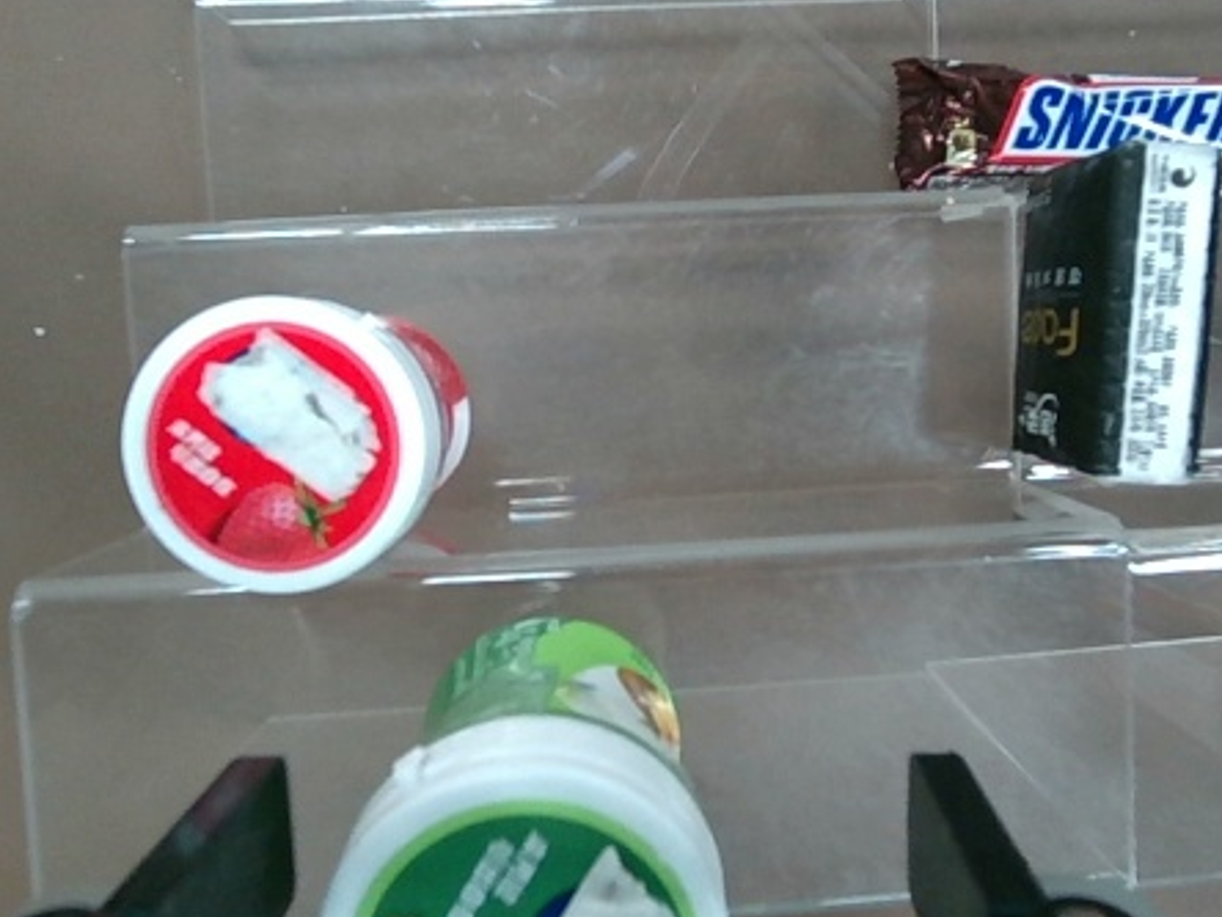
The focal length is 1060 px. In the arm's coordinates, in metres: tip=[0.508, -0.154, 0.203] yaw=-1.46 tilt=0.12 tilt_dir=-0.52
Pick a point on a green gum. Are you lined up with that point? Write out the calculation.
Green gum: pixel (527, 915)
Where the gripper would land: (604, 770)
Error right in the image ≈ -0.009 m
Error up in the image ≈ -0.010 m
Image right, in the arm's axes = (cos(yaw), sin(yaw)) = (cos(-1.46), sin(-1.46)) = (0.111, -0.994)
Image up, in the arm's axes = (-sin(yaw), cos(yaw)) = (0.994, 0.111)
Move = error right × image right + error up × image up = -0.009 × (0.111, -0.994) + (-0.010) × (0.994, 0.111) = (-0.011, 0.008) m
Target = tip + move = (0.508, -0.154) + (-0.011, 0.008) = (0.497, -0.146) m
Distance to move = √((-0.011)² + 0.008²) = 0.014 m
Lined up (within 0.02 m)? 0.014 < 0.02, so yes
